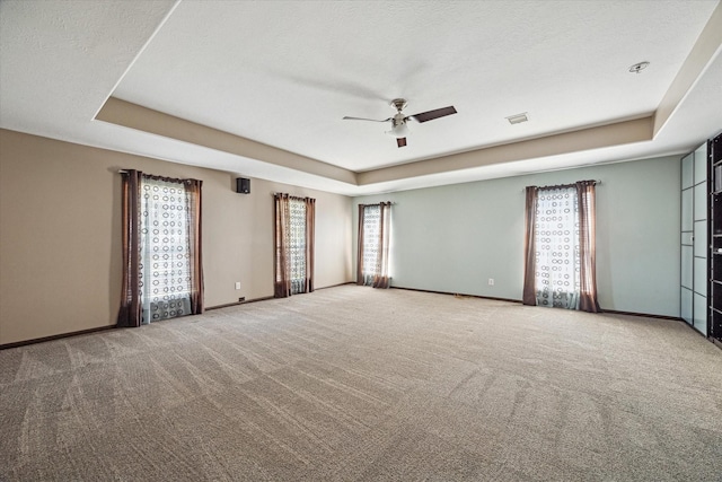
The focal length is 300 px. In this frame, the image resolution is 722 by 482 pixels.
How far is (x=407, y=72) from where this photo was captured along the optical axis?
2.69 meters

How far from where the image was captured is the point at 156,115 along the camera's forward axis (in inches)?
136

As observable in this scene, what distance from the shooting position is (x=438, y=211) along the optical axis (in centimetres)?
662

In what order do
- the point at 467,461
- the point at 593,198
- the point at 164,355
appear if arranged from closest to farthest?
the point at 467,461
the point at 164,355
the point at 593,198

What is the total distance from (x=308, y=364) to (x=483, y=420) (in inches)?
64.4

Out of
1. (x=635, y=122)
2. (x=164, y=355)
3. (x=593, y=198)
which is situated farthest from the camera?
(x=593, y=198)

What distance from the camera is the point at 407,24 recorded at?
2.08 m

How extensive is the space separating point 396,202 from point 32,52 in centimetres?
616

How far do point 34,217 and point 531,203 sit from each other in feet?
23.7

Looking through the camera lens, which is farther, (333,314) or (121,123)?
(333,314)

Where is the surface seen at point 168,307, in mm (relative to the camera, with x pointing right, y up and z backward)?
(-3002, -1039, -4621)

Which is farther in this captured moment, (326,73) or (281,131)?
(281,131)

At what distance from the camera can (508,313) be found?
482 cm

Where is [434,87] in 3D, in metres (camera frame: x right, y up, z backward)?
(0.74, 1.53, -2.95)

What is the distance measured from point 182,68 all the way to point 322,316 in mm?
3562

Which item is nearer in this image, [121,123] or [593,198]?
[121,123]

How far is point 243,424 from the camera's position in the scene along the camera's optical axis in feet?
6.50

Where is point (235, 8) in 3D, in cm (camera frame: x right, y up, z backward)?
(-82, 152, -193)

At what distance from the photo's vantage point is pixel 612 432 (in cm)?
187

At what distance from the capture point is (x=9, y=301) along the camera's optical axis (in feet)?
11.0

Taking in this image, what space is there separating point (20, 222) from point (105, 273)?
1.00 meters

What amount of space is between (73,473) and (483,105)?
14.4ft

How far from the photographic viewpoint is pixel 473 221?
611cm
